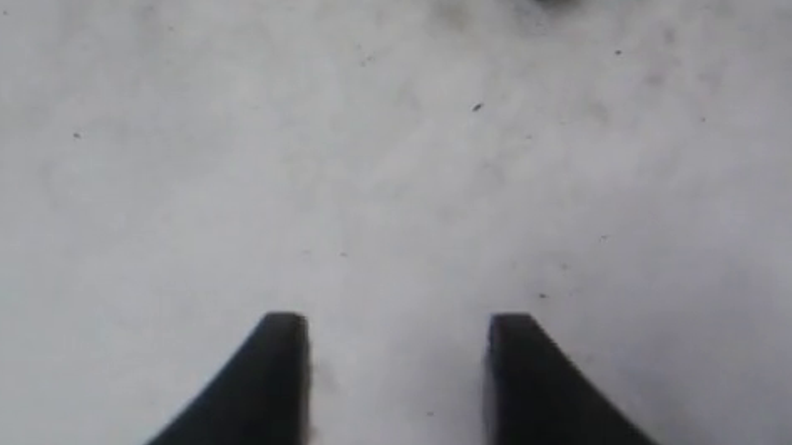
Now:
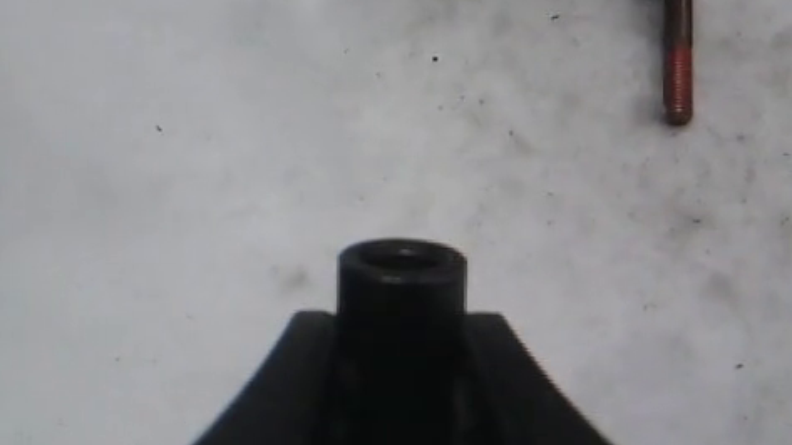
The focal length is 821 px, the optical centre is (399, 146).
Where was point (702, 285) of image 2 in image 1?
[431, 18]
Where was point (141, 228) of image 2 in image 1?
out of view
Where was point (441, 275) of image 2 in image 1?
moved
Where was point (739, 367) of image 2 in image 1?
[479, 107]
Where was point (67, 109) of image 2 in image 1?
out of view
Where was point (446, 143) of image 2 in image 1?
out of view
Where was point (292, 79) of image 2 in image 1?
out of view
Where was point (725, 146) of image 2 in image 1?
out of view
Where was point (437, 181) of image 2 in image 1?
out of view
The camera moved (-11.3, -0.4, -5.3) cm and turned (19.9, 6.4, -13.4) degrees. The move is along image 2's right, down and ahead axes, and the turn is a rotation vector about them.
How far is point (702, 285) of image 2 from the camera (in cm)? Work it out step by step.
Same point in image 1: (431, 18)
Lens distortion: small
Corrected for the turn = (431, 18) rotated by (-19.9, -6.4, 13.4) degrees = (334, 304)
Shift in x = 334 - 702 = -368 px
Pixels from centre = 334 - 399 = -65 px
Depth = (focal length × move right - pixels from centre × move ahead) / shift = (821 × (-11.3) - (-65) × (-5.3)) / (-368) = (-9277.3 - 344.5) / (-368) = -9621.8 / (-368) = 26.1 cm
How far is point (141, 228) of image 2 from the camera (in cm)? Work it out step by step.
Same point in image 1: out of view, so can't triangulate
Depth by eye ≈ 24.8 cm
